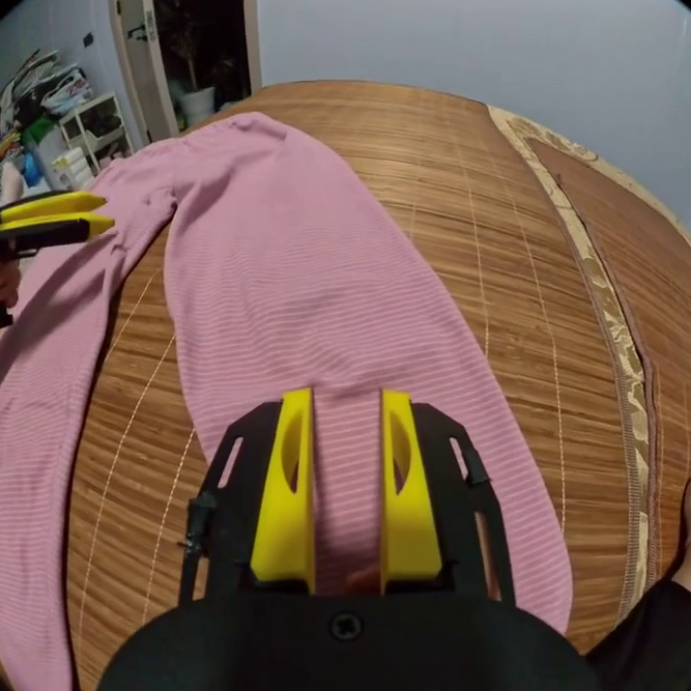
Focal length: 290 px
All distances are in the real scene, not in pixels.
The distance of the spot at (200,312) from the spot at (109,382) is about 4.0 in.
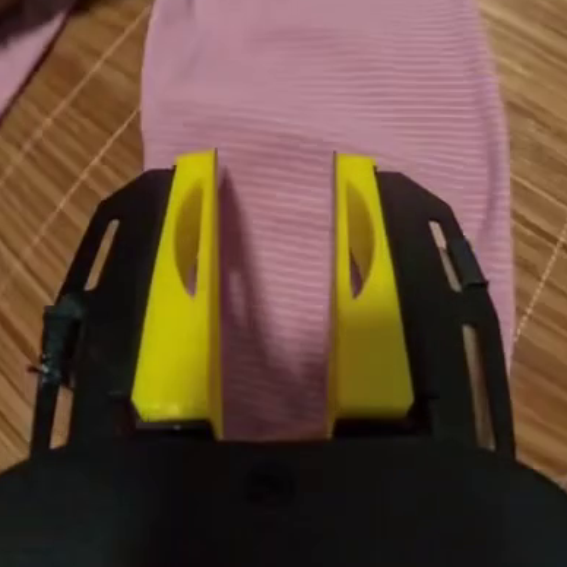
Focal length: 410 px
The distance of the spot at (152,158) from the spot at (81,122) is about 2.7 in.
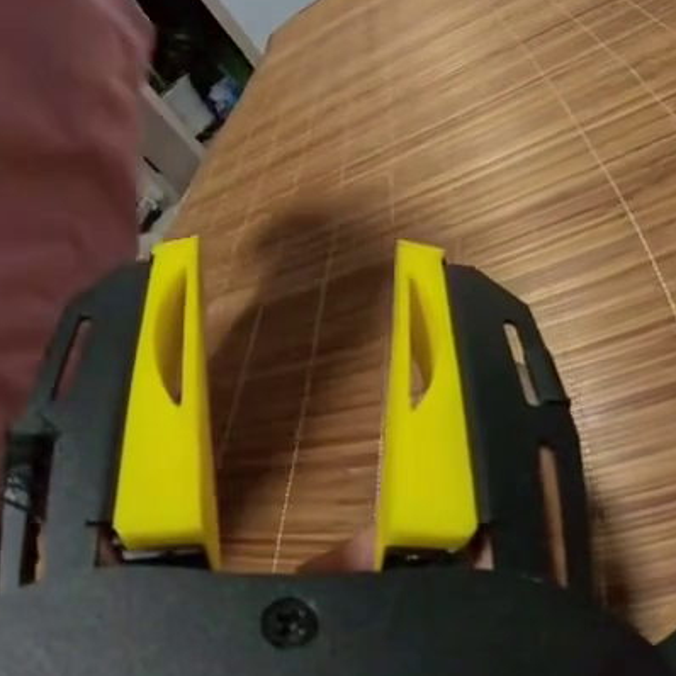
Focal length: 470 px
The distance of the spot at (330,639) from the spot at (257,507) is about 10.9 in.
